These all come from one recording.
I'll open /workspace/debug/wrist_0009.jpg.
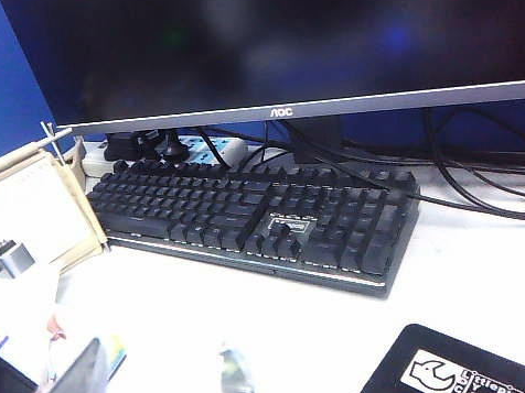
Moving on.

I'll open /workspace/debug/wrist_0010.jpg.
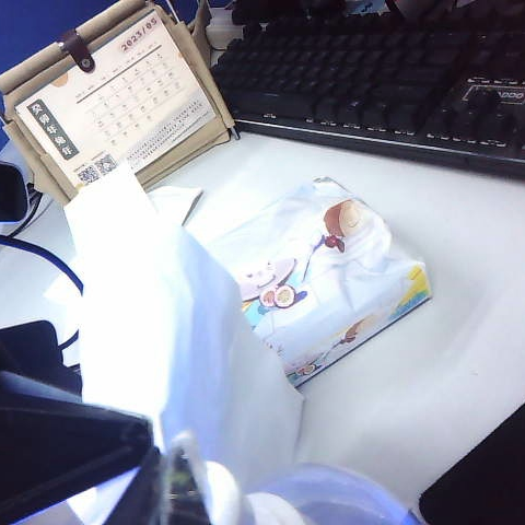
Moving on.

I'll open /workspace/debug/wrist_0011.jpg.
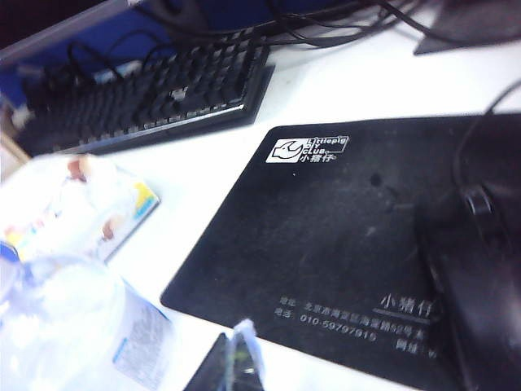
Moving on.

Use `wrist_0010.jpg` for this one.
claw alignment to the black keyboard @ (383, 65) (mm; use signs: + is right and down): [140, -5]
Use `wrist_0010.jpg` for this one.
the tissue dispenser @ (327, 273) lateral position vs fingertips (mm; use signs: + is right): 67
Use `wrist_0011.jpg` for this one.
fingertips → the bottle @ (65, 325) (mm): 116
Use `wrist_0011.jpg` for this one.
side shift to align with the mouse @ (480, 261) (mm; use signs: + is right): 105
